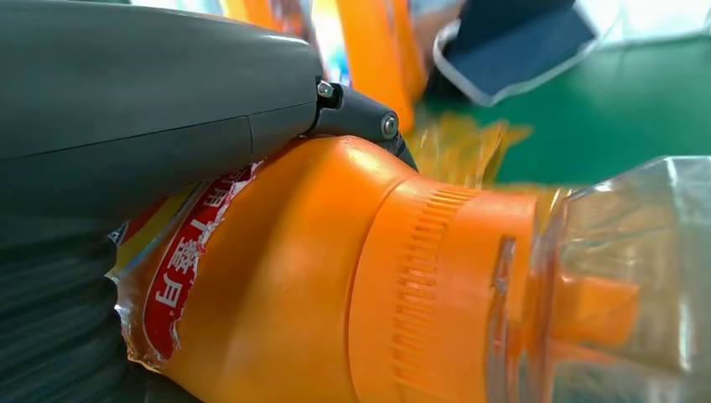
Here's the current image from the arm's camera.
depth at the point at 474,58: 412 millimetres
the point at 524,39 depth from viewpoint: 446 millimetres
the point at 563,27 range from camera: 478 millimetres
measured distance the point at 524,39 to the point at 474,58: 89 millimetres
